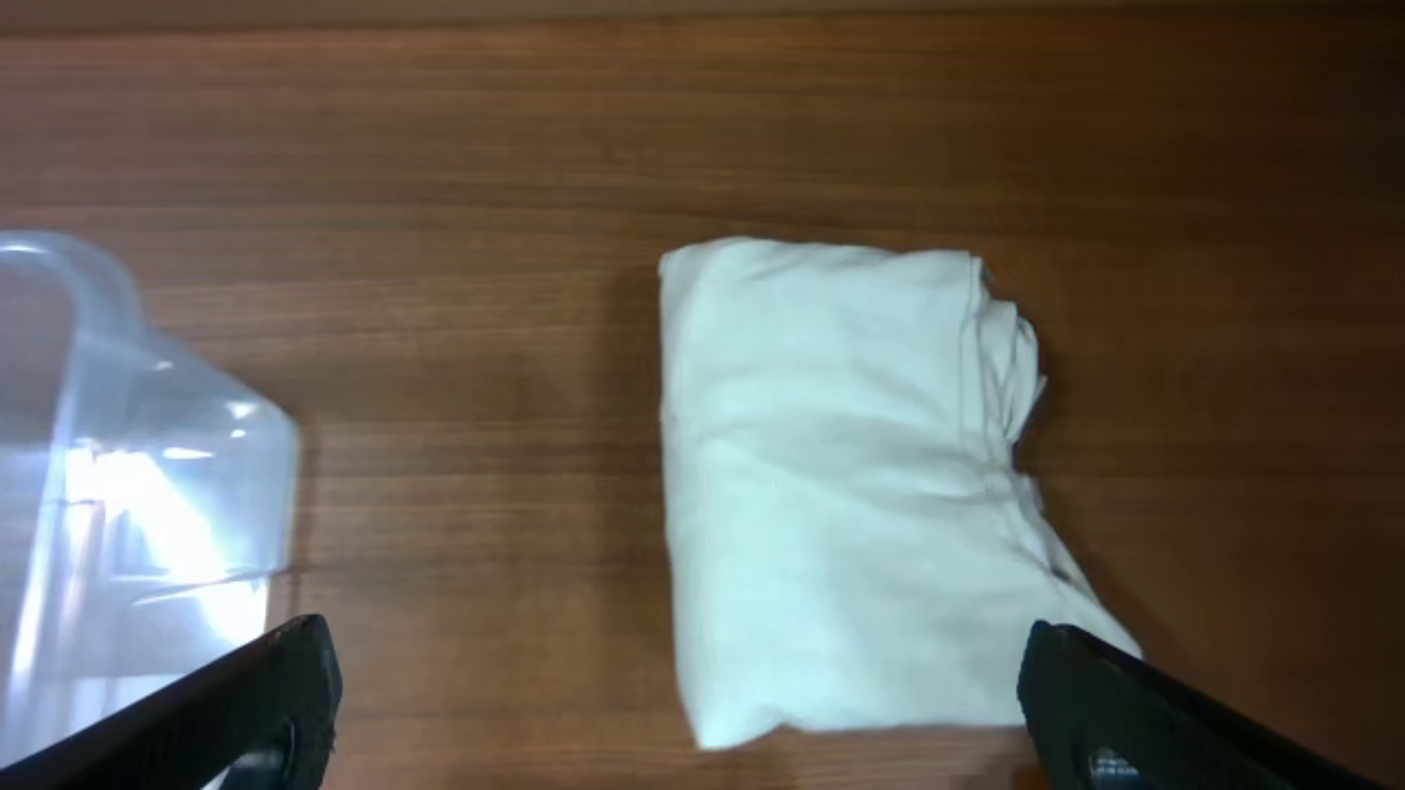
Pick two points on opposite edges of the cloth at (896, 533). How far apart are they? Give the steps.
True size ≈ 16.9 cm
Edges: (874, 252), (911, 722)
Apparent size = √((911 - 874)² + (722 - 252)²) = 471 px
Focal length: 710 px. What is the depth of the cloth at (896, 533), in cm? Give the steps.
Distance from the camera = focal length · true size / apparent size = 710 · 16.9 / 471 = 25.5 cm
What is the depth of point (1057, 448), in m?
0.327
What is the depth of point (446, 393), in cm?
32.2
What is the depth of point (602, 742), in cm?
29.0
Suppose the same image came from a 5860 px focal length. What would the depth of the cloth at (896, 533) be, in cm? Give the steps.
Distance from the camera = focal length · true size / apparent size = 5860 · 16.9 / 471 = 210.3 cm
